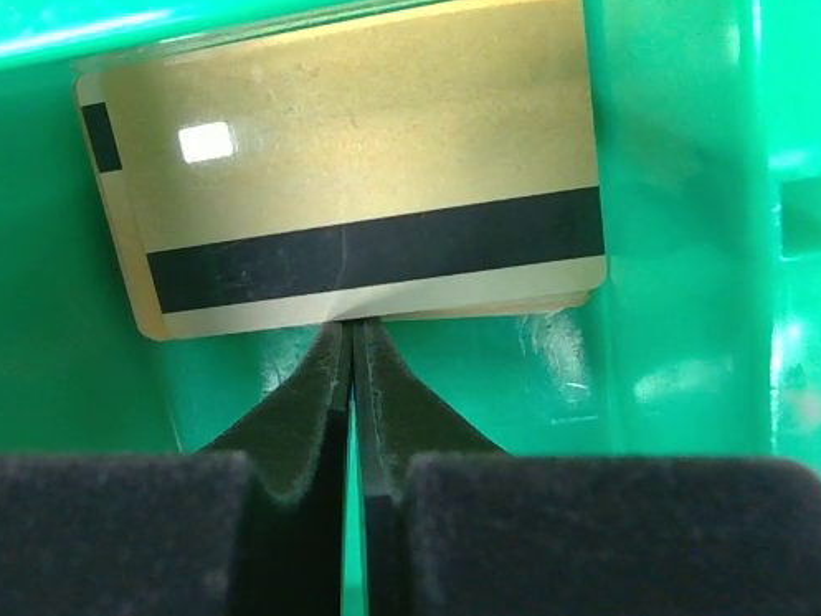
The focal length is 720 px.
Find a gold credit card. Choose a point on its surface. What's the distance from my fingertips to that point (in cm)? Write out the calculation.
Where the fingertips would meet: pixel (352, 329), depth ≈ 15.0 cm
Gold credit card: pixel (349, 174), depth ≈ 13.4 cm
Forward = object depth - fingertip depth = 13.4 - 15.0 = -1.6 cm
Right of the fingertips ≈ 0.0 cm
Down from the fingertips ≈ -3.1 cm
Straight-line distance = √(forward² + right² + down²) = √((-1.6)² + 0.0² + (-3.1)²) = 3.5 cm
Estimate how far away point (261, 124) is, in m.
0.133
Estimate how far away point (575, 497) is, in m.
0.033
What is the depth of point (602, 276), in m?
0.136
